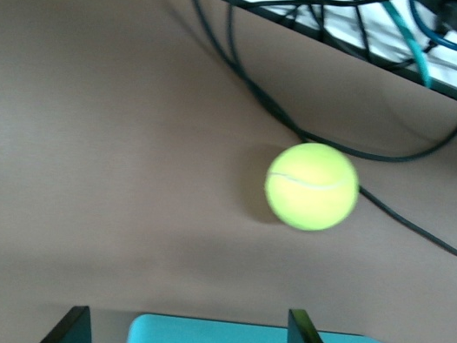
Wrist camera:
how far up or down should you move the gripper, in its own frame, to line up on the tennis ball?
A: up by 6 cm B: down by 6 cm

A

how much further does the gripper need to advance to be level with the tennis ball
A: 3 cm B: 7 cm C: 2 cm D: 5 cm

B

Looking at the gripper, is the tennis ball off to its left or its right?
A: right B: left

A

